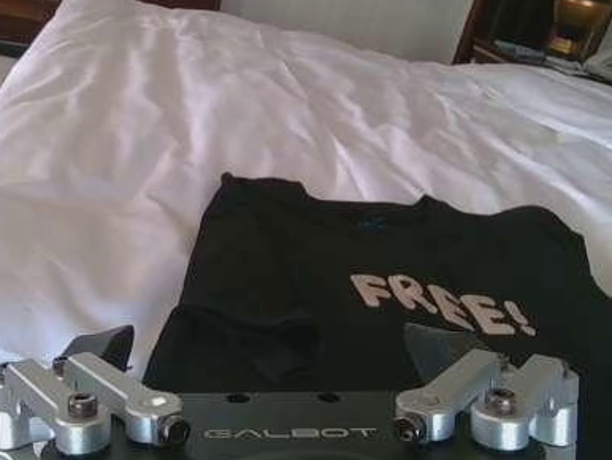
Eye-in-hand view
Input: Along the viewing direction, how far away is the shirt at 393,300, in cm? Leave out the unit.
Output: 55.4
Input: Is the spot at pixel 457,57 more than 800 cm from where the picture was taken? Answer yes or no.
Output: No
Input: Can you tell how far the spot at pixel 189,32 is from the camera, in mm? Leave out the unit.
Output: 1345
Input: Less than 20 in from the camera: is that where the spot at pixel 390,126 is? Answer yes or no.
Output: No
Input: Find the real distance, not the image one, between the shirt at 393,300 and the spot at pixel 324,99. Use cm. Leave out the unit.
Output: 64.1
